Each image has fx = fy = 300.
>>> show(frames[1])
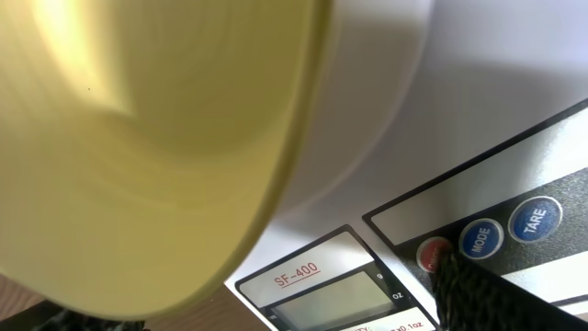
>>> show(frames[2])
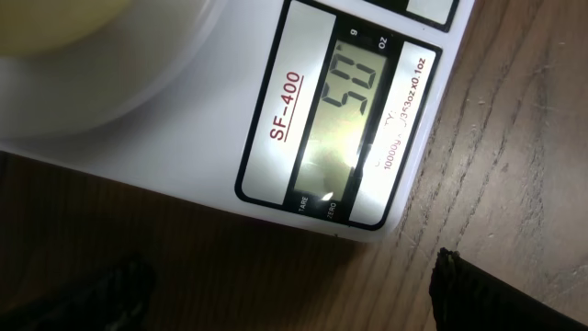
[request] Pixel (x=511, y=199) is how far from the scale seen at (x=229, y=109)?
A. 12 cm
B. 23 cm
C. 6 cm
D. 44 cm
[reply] A
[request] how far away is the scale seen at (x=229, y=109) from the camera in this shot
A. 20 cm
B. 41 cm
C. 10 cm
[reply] C
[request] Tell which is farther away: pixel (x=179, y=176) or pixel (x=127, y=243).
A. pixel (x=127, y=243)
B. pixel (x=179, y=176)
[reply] A
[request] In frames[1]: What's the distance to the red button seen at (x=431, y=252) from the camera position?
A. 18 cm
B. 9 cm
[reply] B
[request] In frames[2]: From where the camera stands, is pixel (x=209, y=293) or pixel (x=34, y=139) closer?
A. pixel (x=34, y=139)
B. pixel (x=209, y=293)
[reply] A
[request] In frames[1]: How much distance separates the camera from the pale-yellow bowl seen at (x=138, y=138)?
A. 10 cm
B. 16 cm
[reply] A
